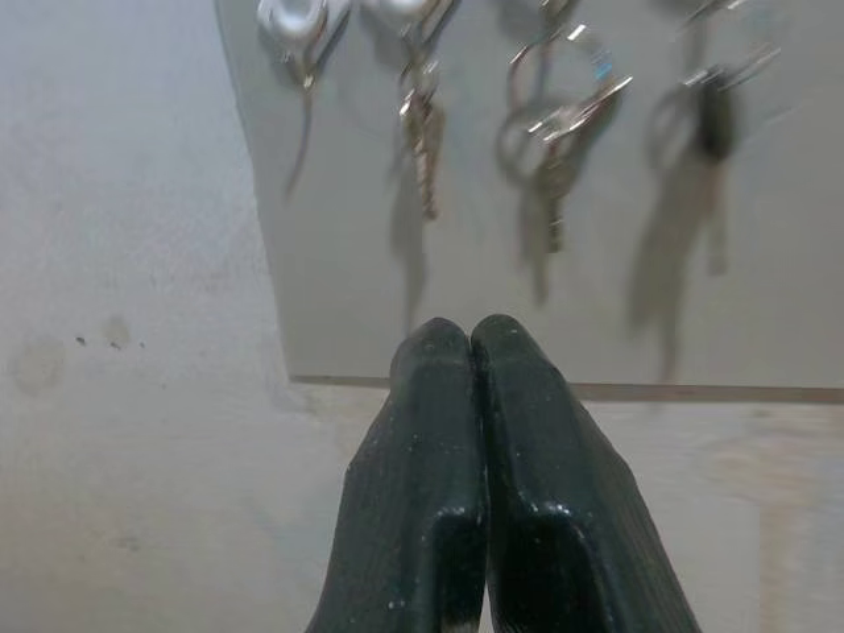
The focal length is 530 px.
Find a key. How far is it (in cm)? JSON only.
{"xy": [555, 174], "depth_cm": 24.3}
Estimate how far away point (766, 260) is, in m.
0.23
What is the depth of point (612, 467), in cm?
6.5
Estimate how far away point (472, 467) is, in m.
0.06
